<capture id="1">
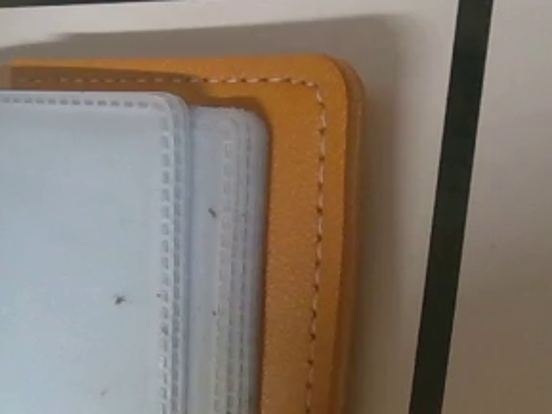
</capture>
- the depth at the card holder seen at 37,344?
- The camera is 10.3 centimeters from the card holder seen at 37,344.
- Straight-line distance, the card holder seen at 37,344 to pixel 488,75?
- That's roughly 6.8 centimeters.
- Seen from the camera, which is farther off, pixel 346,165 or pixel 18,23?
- Pixel 18,23.
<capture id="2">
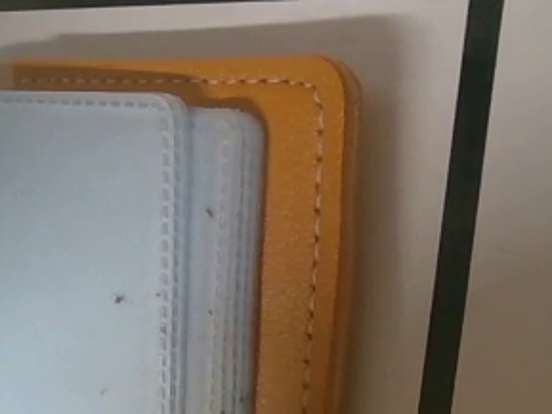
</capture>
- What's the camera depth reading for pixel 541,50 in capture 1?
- Depth: 8.1 centimeters.
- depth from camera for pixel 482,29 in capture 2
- It's roughly 8.5 centimeters from the lens.
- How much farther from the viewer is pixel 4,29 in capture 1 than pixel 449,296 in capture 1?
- Just about 4.1 centimeters.
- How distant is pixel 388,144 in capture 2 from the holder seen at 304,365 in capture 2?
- Just about 2.8 centimeters.
